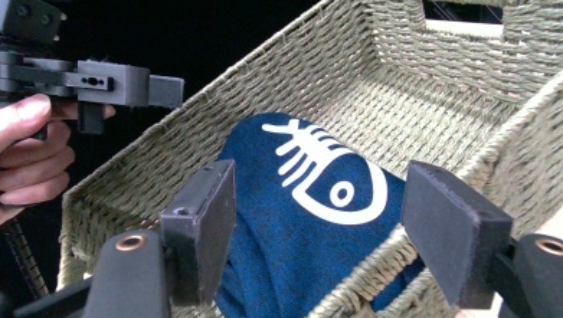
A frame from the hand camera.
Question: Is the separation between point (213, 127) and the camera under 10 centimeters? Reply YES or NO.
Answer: NO

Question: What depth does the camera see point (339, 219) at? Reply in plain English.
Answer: Somewhere near 23 centimeters.

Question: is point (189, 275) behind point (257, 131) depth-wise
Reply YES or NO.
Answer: NO

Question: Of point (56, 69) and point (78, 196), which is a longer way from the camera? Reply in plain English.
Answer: The more distant is point (78, 196).

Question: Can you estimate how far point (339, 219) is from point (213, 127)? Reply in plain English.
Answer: About 18 centimeters, straight-line.

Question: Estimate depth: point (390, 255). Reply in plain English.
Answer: Its depth is about 13 centimeters.

